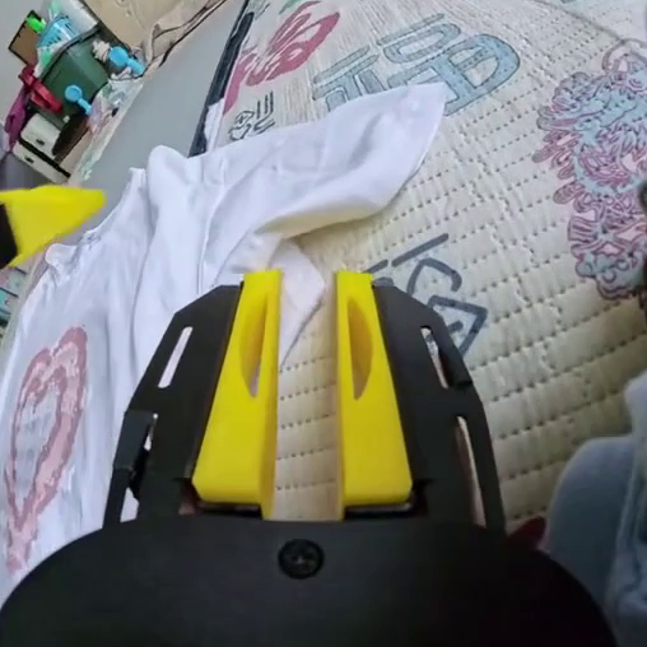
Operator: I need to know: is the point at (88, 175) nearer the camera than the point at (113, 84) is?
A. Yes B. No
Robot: A.
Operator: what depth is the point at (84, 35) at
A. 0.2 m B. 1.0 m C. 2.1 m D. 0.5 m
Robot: C.
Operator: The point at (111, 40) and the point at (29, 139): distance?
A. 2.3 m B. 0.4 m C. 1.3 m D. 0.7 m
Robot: C.
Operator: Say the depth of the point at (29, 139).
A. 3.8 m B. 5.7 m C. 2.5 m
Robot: C.
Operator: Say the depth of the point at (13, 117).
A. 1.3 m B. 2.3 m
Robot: B.
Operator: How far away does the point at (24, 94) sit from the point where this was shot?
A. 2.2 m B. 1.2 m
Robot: A.
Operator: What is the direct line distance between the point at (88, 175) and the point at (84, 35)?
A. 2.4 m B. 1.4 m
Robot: A.
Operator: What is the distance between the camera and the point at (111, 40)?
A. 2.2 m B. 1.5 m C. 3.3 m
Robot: A.
